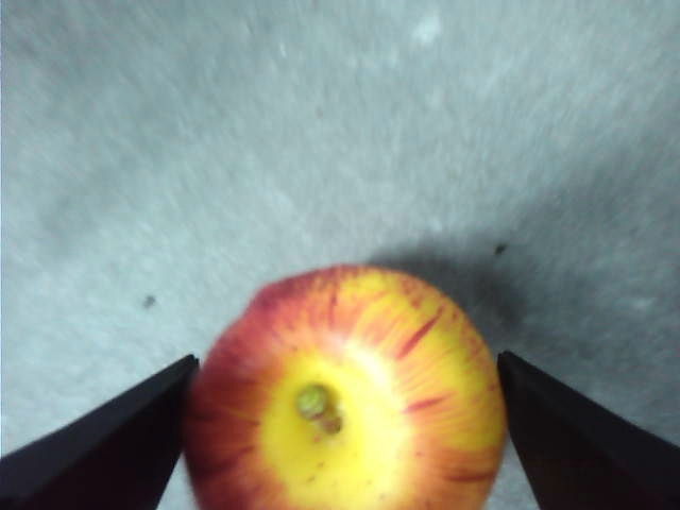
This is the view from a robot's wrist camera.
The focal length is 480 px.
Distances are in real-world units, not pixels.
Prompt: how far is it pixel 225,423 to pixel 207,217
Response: 91 mm.

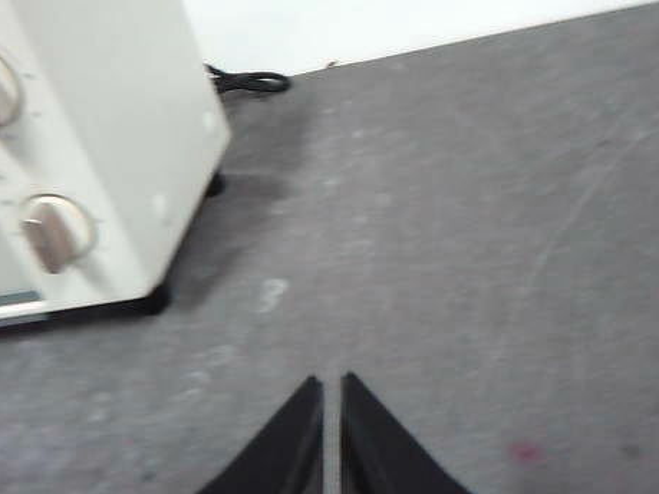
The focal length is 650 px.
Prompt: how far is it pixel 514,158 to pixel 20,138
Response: 305 mm.

